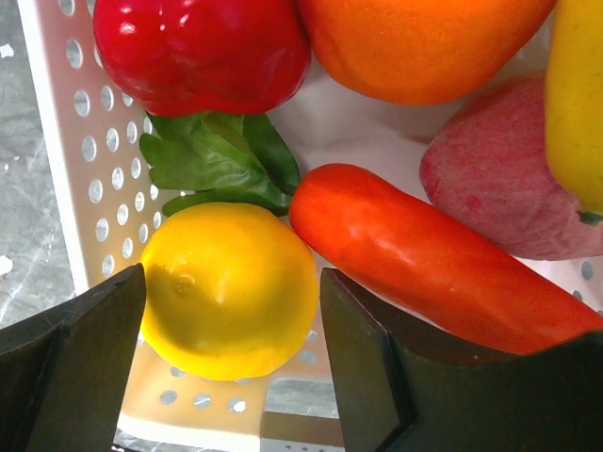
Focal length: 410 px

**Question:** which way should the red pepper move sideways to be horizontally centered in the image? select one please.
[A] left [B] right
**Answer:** B

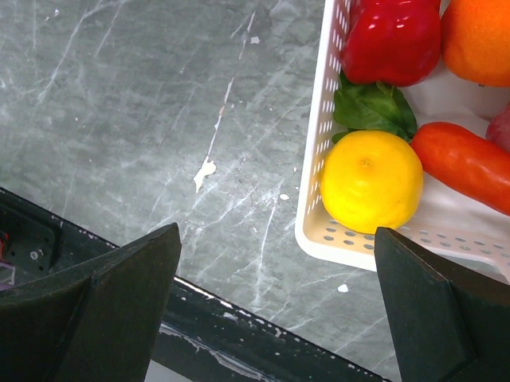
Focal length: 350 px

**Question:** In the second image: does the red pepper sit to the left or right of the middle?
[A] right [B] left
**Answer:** A

